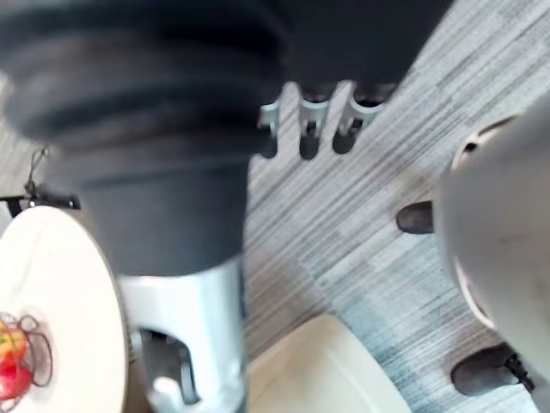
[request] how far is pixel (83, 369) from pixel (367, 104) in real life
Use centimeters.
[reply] approx. 68.6cm
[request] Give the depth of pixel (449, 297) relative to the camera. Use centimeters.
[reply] approx. 49.3cm
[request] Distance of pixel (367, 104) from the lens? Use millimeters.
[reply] approx. 147mm
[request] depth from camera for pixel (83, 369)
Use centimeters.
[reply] approx. 52.2cm
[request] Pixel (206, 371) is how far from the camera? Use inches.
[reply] approx. 2.4in
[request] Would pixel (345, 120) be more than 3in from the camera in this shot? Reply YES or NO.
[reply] YES
